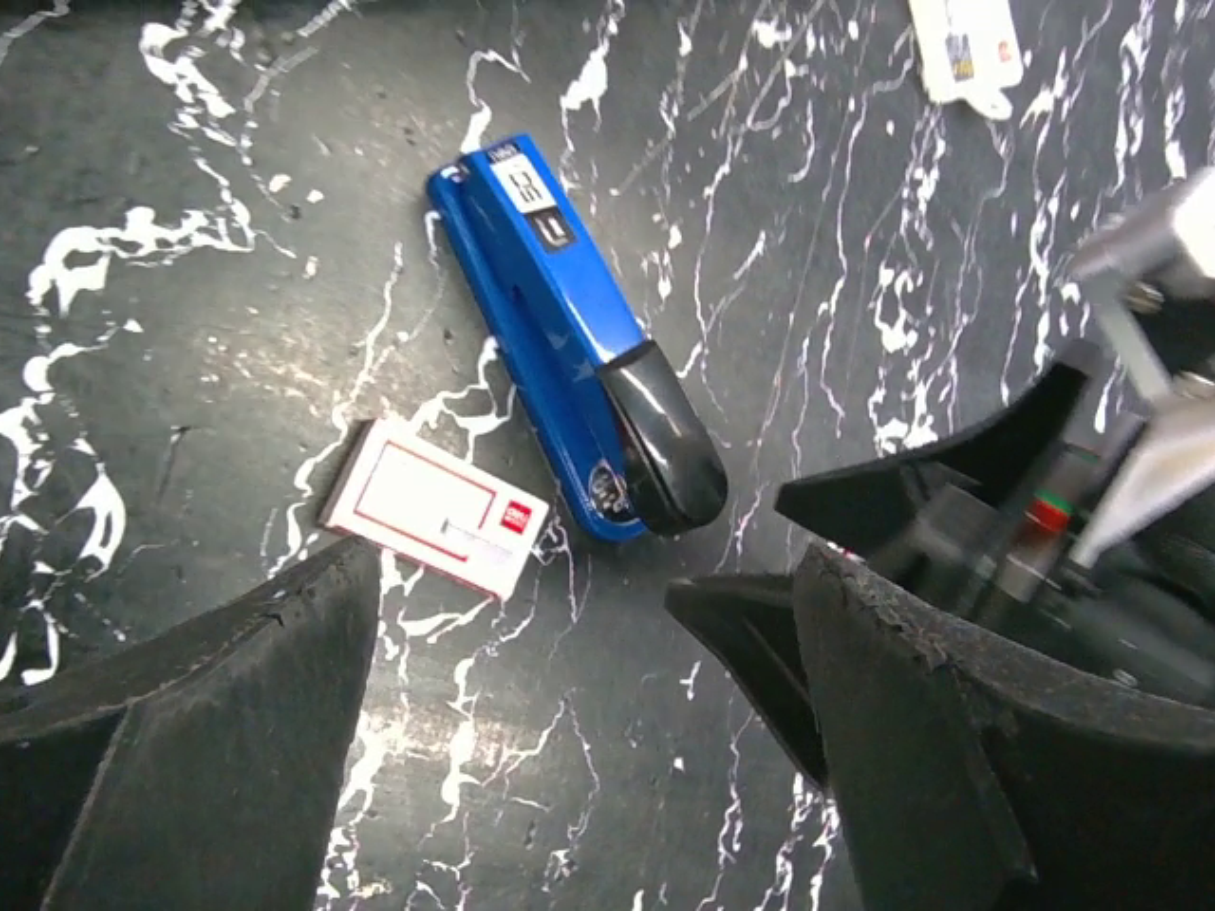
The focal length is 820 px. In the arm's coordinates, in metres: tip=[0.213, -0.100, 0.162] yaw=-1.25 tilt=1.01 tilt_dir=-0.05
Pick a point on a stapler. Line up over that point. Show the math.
Stapler: pixel (625, 437)
Where the gripper would land: (369, 526)
Offset right in the image ≈ 0.069 m
Offset up in the image ≈ 0.030 m
Image right, in the arm's axes = (cos(yaw), sin(yaw)) = (cos(-1.25), sin(-1.25)) = (0.315, -0.949)
Image up, in the arm's axes = (-sin(yaw), cos(yaw)) = (0.949, 0.315)
Move = offset right · image right + offset up · image up = 0.069 · (0.315, -0.949) + 0.030 · (0.949, 0.315) = (0.050, -0.056) m
Target = tip + move = (0.213, -0.100) + (0.050, -0.056) = (0.263, -0.156) m
Length of the move = √(0.050² + (-0.056)²) = 0.075 m
Lined up already (within 0.02 m)? 0.075 ≥ 0.02, so no
